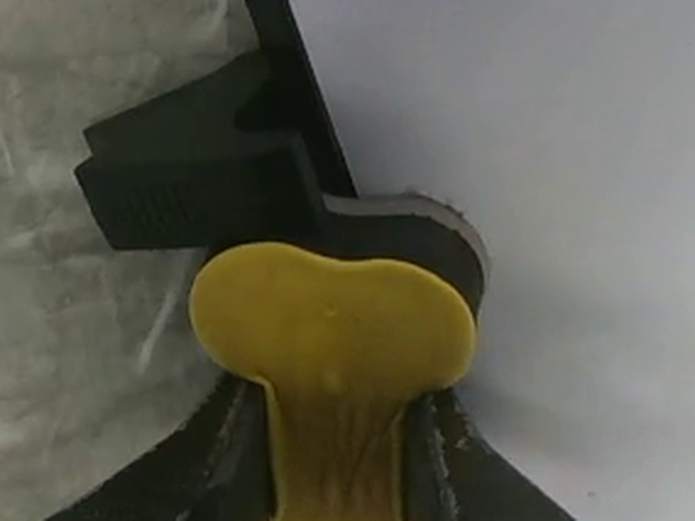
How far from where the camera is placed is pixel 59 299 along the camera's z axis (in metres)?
0.15

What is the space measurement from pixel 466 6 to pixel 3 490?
4.24 inches

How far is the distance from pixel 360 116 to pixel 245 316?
3.0 cm

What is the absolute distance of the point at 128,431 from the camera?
16.1cm

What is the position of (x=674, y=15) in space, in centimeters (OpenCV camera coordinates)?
(3.4, -2.6, 9.9)

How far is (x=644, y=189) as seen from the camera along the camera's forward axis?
0.370 feet

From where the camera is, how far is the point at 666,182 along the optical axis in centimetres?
11.2

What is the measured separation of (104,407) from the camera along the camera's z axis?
0.517ft

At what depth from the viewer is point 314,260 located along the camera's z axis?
11.8 centimetres

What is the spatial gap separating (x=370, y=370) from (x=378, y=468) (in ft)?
0.05

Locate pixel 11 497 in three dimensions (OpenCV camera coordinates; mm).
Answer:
(-55, 39, 158)

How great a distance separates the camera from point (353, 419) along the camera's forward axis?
129 millimetres

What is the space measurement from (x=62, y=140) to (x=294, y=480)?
0.191ft

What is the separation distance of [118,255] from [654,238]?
0.08m

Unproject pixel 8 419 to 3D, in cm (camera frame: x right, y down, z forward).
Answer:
(-5.3, 2.5, 15.2)

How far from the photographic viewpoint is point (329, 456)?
132 millimetres

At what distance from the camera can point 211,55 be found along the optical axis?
14.0 centimetres

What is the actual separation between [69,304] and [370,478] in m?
0.05
